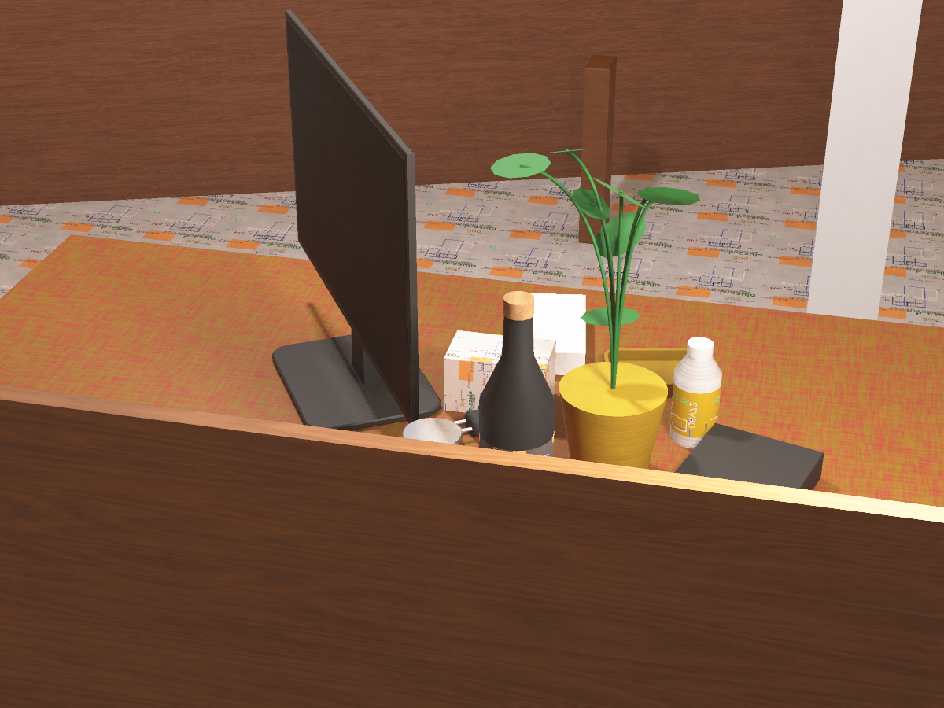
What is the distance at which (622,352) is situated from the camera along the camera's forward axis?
203.1 centimetres

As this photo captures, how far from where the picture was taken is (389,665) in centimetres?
132.5

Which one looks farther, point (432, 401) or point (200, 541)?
point (432, 401)

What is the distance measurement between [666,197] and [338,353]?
0.59m

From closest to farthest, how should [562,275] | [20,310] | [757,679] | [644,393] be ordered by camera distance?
[757,679] → [644,393] → [20,310] → [562,275]

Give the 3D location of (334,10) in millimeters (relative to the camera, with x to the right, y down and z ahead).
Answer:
(-391, -979, 4507)

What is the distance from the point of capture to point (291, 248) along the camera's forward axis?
14.452 feet

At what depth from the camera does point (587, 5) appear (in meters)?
4.60

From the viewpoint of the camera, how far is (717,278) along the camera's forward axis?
424.3 cm

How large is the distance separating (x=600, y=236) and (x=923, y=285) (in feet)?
8.92

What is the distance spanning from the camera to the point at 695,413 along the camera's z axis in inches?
72.04

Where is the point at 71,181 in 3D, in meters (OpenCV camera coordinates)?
(-1.177, -0.508, 4.650)

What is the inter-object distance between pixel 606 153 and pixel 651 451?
2601 mm

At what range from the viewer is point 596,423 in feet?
5.63

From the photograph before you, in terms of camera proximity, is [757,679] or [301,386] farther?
[301,386]

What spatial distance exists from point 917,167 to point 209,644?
13.139ft

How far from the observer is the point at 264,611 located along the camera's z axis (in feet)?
4.36
